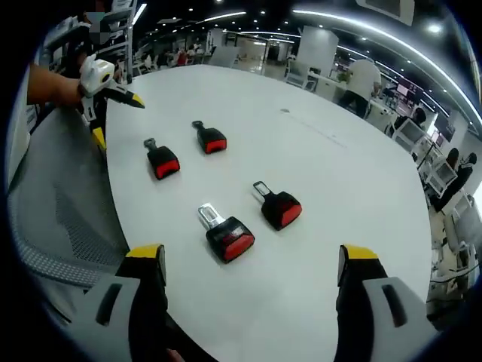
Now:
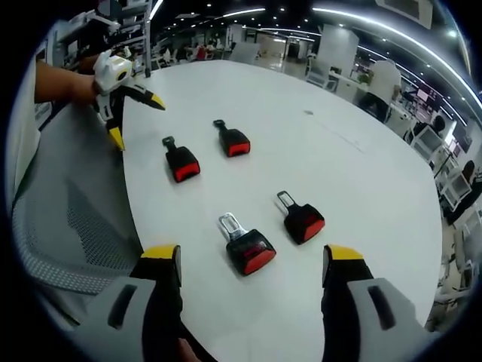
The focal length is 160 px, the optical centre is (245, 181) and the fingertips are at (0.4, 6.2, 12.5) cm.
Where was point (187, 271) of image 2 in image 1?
[170, 262]
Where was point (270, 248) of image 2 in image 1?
[249, 234]
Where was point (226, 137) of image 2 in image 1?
[204, 136]
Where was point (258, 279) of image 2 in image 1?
[239, 265]
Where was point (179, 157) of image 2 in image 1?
[160, 156]
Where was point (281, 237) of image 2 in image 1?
[259, 223]
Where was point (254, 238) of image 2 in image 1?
[232, 225]
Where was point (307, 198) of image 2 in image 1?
[283, 188]
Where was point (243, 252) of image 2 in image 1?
[222, 237]
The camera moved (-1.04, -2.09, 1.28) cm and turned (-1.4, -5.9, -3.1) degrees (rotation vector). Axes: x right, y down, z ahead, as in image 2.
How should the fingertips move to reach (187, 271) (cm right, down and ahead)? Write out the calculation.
Match in image 1: (170, 262)
Lens distortion: too large to triangulate
Depth ≈ 17.3 cm
Right of the camera ≈ -7.5 cm
Down from the camera ≈ 11.6 cm
Offset = (right, down, depth) − fingertips = (-7.5, 11.6, 17.3) − (0.4, 6.2, 12.5) = (-7.9, 5.4, 4.8) cm
Is that point where the fingertips would close? no
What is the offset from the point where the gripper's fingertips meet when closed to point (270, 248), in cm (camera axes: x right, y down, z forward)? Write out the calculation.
Match in image 1: (249, 234)
Lens distortion: too large to triangulate
Depth ≈ 18.5 cm
Right of the camera ≈ 3.1 cm
Down from the camera ≈ 8.3 cm
Offset = (right, down, depth) − fingertips = (3.1, 8.3, 18.5) − (0.4, 6.2, 12.5) = (2.7, 2.1, 6.0) cm
Is that point where the fingertips would close? no
